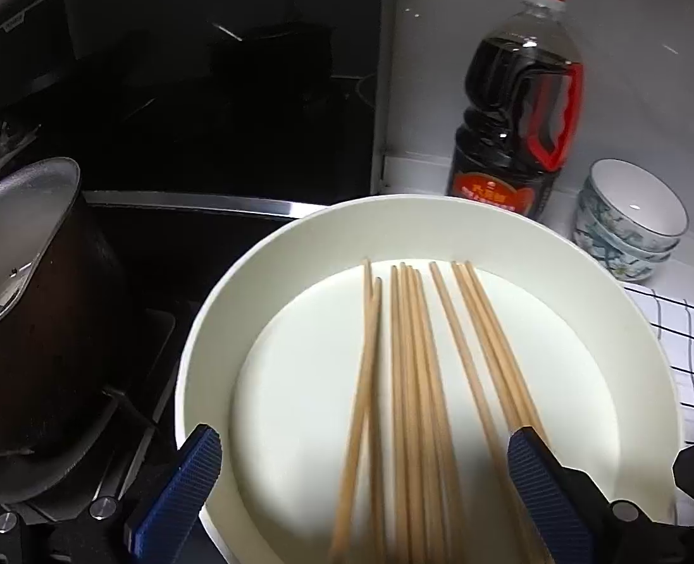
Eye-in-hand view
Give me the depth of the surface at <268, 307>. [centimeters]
26.3 centimeters.
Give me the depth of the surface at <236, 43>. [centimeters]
28.4 centimeters.
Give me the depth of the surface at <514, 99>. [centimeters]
25.2 centimeters.
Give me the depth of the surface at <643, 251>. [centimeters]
27.8 centimeters.
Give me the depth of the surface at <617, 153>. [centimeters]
33.7 centimeters.
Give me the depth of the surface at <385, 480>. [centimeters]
19.5 centimeters.
